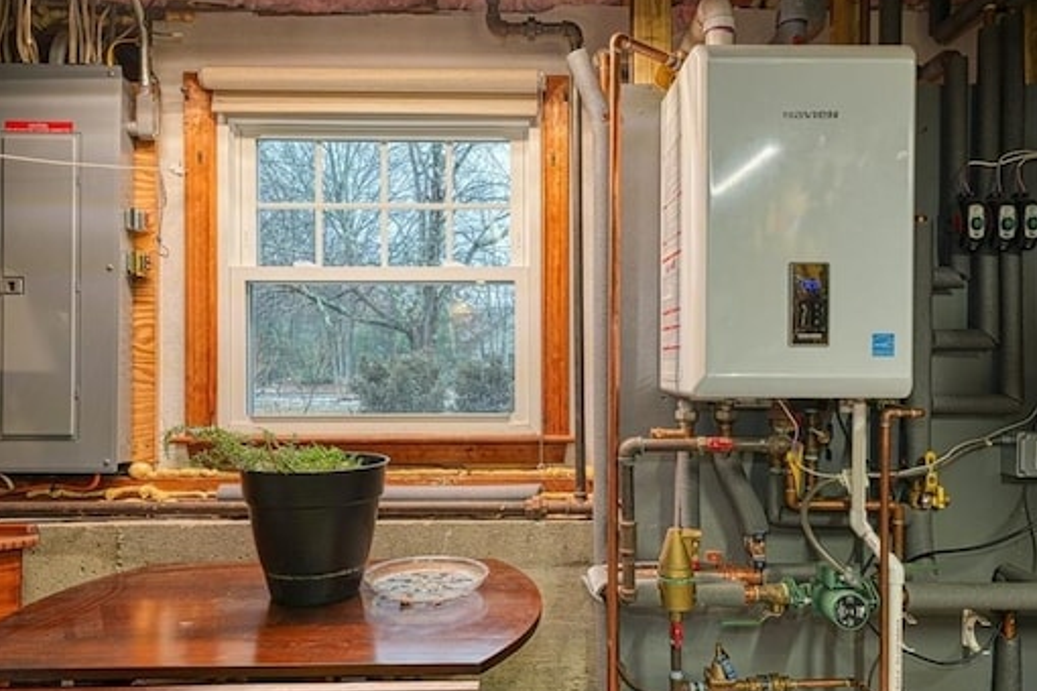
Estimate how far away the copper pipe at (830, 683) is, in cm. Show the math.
Edge pixels: (795, 684), (858, 683)
Physical span ~ 14.8 cm
Span in the image = sqrt((858 - 795)**2 + (684 - 683)**2) = 63 px
Focal length ~ 710 px
Depth = focal length * physical span / span in the image = 710 * 14.8 / 63 = 166.8 cm
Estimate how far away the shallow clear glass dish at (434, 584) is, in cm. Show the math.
Edge pixels: (364, 583), (489, 575)
Physical span ~ 28.7 cm
Span in the image = sqrt((489 - 364)**2 + (583 - 575)**2) = 125 px
Depth = focal length * physical span / span in the image = 710 * 28.7 / 125 = 163.0 cm
